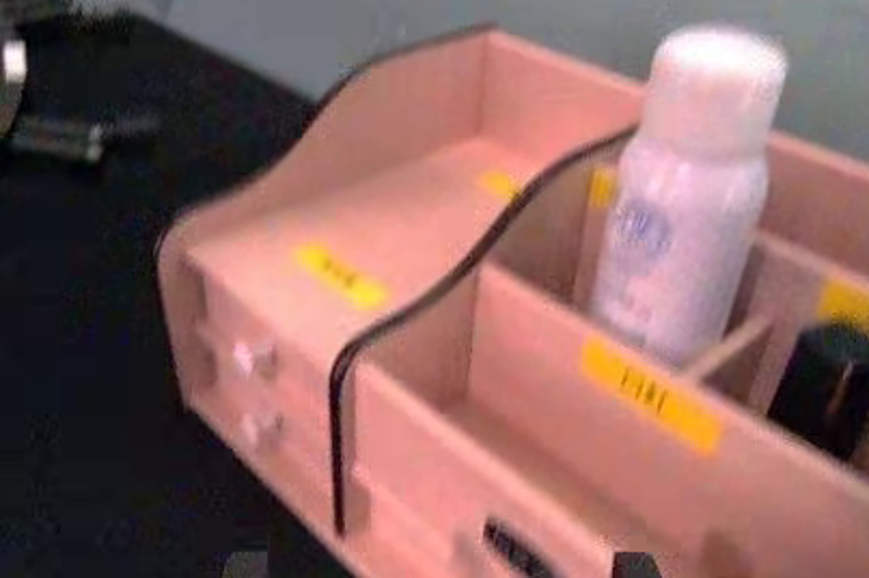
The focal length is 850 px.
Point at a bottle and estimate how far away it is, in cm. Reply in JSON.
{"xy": [695, 171], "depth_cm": 23.6}
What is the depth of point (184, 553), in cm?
32.4
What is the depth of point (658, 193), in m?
0.242
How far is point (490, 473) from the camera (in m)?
0.240
